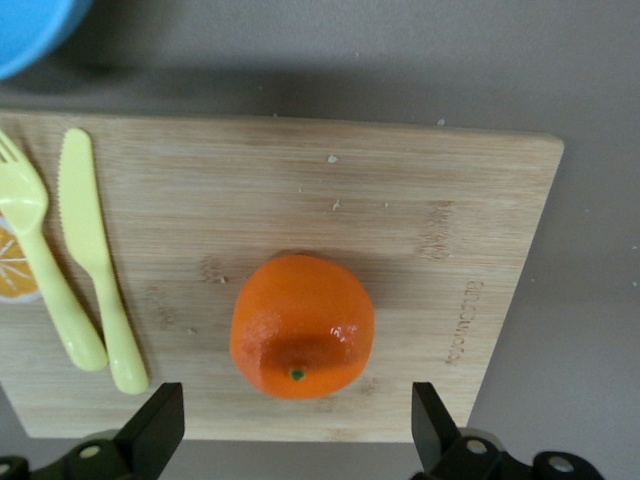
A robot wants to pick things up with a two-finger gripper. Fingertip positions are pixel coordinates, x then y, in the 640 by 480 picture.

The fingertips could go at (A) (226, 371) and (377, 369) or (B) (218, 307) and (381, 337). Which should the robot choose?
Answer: B

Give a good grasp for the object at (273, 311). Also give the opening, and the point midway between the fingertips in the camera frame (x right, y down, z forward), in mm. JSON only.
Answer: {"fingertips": [[217, 318], [389, 321]], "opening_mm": 90, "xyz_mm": [-10, 40, 203]}

